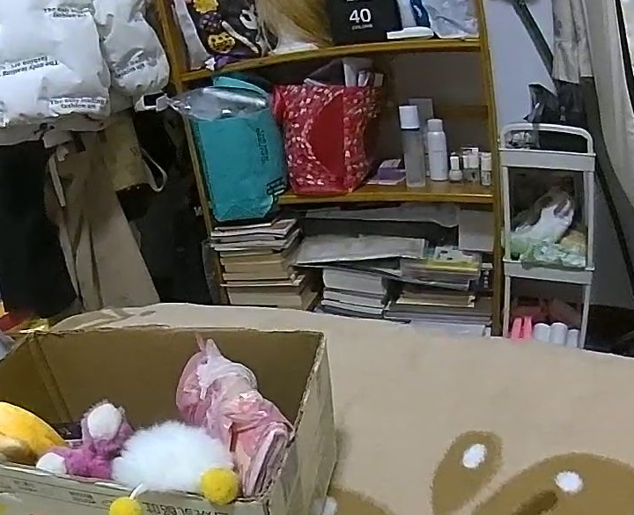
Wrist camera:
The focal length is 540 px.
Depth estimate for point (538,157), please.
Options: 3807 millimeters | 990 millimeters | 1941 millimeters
990 millimeters

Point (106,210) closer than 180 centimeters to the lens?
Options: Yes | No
Yes

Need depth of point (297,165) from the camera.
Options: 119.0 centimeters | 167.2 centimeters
119.0 centimeters

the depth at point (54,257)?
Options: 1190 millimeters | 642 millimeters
1190 millimeters

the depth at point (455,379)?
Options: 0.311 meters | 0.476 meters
0.476 meters

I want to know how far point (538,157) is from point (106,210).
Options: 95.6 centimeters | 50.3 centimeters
95.6 centimeters

